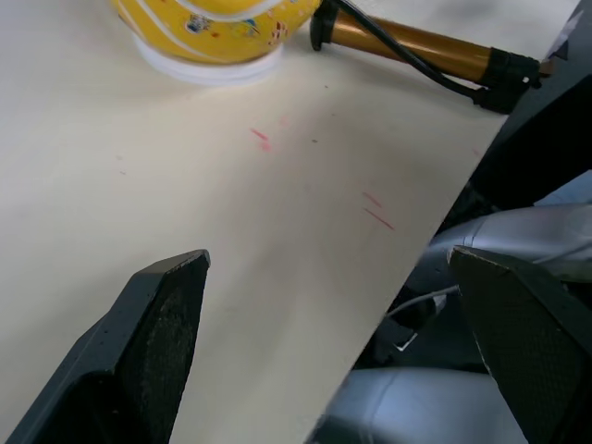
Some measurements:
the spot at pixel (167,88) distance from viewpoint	245 millimeters
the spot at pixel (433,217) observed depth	220 millimeters
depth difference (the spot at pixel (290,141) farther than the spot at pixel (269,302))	66 millimeters
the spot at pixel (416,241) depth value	207 millimeters
